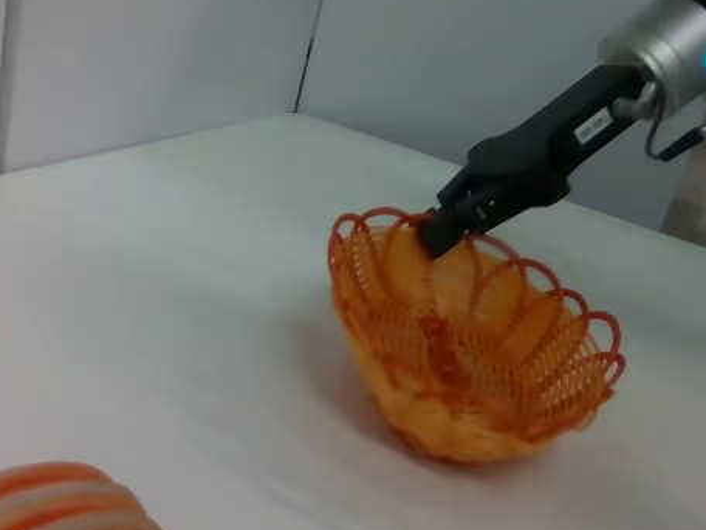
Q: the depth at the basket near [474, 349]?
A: ~46.1 centimetres.
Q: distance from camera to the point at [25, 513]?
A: ~25.1 centimetres.
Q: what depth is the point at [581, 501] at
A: ~39.1 centimetres.
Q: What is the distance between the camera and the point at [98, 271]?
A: ~47.8 centimetres.
